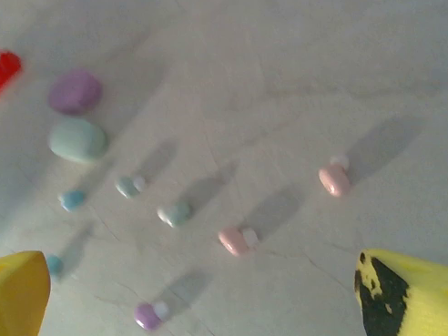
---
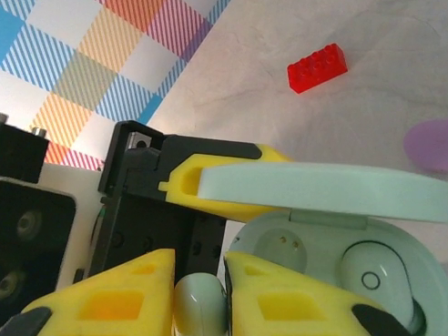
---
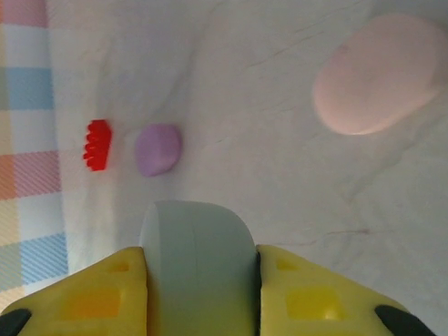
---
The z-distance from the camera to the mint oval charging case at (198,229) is eight centimetres.
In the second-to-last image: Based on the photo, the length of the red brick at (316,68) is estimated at seven centimetres.
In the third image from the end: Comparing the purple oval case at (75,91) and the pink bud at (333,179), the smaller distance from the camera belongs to the pink bud.
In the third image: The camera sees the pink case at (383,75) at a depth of fifteen centimetres.
